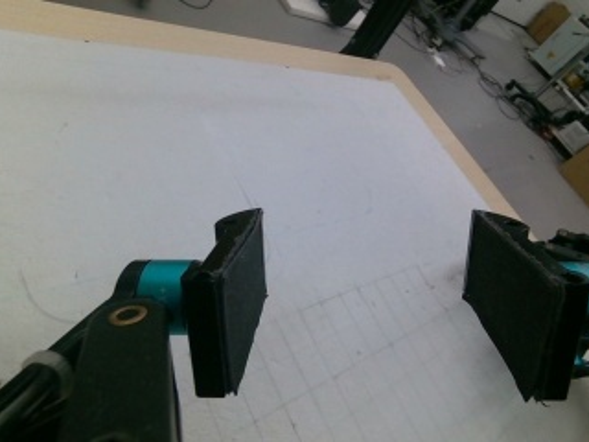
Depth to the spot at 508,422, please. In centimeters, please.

Around 29.8 cm.

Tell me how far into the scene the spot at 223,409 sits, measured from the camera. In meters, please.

Close to 0.214 m.

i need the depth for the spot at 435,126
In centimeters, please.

Roughly 57.9 cm from the viewpoint.

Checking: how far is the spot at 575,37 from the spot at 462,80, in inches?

Approximately 71.2 in.

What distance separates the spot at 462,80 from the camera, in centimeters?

The spot at 462,80 sits about 283.4 cm away.

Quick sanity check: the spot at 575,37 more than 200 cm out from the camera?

yes

